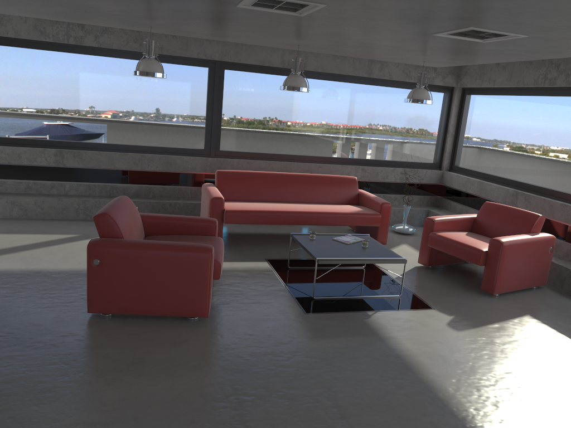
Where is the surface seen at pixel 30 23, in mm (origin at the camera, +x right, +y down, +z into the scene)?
(-3471, -2597, 6743)

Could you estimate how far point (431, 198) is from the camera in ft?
29.9

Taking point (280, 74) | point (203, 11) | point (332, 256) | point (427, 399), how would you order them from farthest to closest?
point (280, 74)
point (332, 256)
point (203, 11)
point (427, 399)

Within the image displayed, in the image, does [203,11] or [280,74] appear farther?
[280,74]

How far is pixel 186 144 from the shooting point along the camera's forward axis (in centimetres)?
783

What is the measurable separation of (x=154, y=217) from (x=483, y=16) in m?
3.47

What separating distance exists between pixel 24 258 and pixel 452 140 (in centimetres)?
709

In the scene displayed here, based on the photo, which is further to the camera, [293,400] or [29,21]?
[29,21]

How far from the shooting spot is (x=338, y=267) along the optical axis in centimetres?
609

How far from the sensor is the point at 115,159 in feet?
24.4

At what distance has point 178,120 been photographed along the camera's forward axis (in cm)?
771

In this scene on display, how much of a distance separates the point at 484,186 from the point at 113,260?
608 cm

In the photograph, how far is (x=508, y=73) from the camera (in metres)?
7.49

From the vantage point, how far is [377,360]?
12.9 ft

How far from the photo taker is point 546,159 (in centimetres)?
700

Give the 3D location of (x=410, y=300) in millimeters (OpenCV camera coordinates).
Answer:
(1326, 917, 5263)

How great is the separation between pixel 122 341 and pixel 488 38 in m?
4.06

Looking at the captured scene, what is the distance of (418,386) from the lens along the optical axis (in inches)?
142

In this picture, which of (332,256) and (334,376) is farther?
(332,256)

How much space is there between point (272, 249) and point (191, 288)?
2.47 metres

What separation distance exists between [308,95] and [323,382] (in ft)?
18.4

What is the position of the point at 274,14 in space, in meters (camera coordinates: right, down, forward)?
(-0.10, -1.68, 4.17)

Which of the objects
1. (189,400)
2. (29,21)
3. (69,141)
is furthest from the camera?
(69,141)
